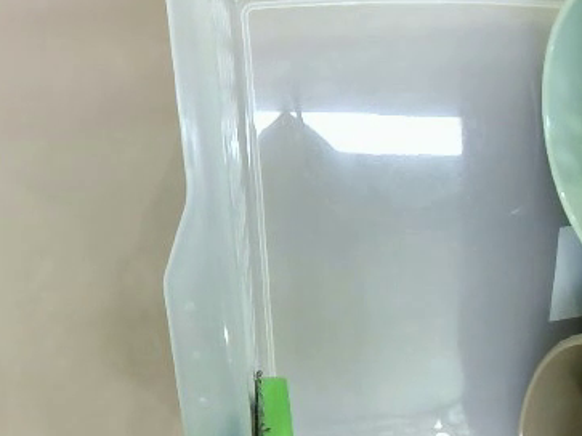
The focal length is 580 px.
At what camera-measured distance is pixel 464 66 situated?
179 mm

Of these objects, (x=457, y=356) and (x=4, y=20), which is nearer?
(x=4, y=20)

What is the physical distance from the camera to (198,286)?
0.345 ft

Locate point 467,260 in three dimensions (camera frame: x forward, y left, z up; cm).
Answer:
(19.6, -6.2, -1.4)

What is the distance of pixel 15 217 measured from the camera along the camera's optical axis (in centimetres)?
18.1

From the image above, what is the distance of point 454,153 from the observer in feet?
0.61

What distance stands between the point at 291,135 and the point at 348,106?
20mm

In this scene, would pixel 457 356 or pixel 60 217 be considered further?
pixel 457 356

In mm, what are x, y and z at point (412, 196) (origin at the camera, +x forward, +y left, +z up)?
(189, -40, 7)

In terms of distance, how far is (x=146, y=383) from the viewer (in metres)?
0.20

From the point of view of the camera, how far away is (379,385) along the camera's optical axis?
0.672ft

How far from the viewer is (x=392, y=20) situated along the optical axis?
0.571ft

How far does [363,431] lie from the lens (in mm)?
209

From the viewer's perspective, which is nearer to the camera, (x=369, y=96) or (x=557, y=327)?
(x=369, y=96)

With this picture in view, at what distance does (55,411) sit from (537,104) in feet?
0.68

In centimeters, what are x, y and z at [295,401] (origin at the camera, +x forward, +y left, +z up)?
(20.3, -0.3, -6.6)

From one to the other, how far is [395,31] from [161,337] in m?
0.13

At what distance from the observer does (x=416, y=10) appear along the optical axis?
174 millimetres

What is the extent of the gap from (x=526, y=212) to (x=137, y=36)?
14.3 centimetres

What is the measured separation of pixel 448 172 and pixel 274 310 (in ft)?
0.24

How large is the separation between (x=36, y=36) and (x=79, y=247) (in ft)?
0.24
